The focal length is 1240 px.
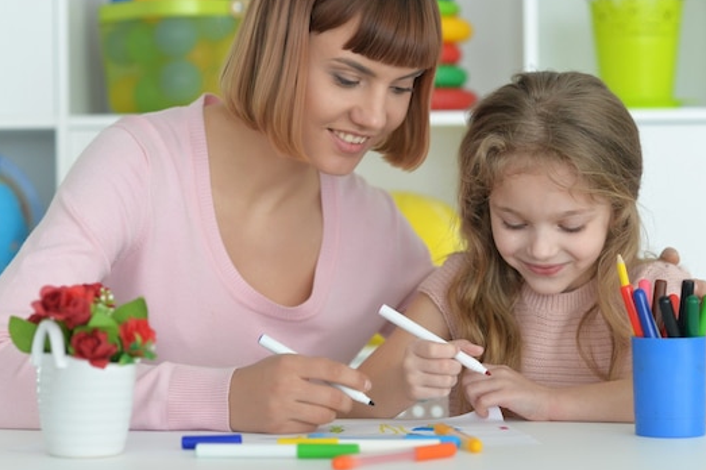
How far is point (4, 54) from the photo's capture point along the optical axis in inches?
98.8

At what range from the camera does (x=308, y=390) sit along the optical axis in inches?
45.6

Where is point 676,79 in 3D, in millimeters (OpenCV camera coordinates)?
(719, -346, 2723)

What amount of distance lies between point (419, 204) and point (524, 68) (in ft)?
1.18

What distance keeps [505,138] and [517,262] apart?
6.0 inches

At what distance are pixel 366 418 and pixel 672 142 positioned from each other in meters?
1.22

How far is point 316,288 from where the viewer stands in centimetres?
165

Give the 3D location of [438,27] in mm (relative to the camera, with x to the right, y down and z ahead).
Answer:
(103, -252, 1498)

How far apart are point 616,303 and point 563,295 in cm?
10

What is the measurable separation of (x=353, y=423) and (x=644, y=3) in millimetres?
1500

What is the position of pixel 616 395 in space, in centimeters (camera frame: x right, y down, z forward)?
(27, 17, 129)

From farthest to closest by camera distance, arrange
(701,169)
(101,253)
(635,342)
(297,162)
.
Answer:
(701,169)
(297,162)
(101,253)
(635,342)

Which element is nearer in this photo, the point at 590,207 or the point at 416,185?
the point at 590,207

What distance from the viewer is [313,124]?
153 centimetres

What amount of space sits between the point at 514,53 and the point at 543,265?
1.24 m

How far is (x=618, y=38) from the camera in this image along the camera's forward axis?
2486 millimetres

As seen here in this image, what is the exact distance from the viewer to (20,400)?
1214 millimetres

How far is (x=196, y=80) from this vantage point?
8.06 ft

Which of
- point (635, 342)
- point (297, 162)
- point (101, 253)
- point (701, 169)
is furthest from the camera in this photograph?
point (701, 169)

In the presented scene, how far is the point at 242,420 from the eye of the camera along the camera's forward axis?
1182 mm

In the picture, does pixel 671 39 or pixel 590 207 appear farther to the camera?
pixel 671 39

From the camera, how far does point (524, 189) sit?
1444mm
